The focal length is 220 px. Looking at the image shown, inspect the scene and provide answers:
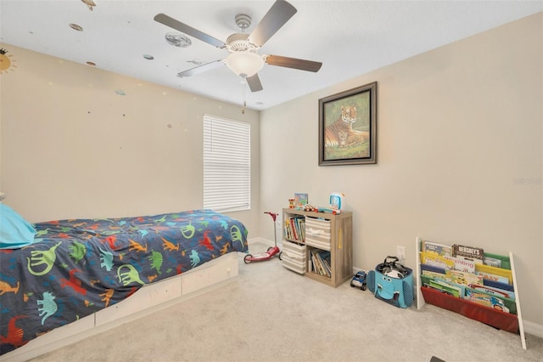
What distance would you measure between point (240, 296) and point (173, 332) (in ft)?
2.25

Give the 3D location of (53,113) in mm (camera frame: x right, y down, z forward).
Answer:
(-2274, -705, 2324)

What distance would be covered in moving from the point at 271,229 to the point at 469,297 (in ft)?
8.73

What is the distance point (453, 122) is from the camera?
2.05m

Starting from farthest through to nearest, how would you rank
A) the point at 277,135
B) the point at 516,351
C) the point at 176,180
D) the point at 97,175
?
the point at 277,135 > the point at 176,180 > the point at 97,175 > the point at 516,351

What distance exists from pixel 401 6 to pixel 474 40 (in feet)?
2.95

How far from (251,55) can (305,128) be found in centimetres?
187

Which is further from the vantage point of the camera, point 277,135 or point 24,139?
point 277,135

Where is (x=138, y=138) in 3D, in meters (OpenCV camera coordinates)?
(-1.71, -0.54, 2.86)

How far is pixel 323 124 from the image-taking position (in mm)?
3047

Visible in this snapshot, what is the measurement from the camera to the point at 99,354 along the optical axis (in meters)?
1.53

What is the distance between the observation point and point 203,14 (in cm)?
168

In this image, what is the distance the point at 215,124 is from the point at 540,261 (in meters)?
3.83

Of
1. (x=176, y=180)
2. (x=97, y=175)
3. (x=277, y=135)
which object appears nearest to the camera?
(x=97, y=175)

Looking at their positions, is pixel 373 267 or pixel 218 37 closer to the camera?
pixel 218 37

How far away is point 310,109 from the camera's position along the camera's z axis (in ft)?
10.6

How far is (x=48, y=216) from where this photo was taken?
231 cm

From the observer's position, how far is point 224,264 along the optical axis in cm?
249

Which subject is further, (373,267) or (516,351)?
(373,267)

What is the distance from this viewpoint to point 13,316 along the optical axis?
1.39 m

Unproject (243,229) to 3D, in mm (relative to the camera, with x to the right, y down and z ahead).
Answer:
(-343, 589, 2688)

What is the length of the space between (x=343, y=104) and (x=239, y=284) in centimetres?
251

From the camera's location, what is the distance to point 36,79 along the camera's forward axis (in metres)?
2.24
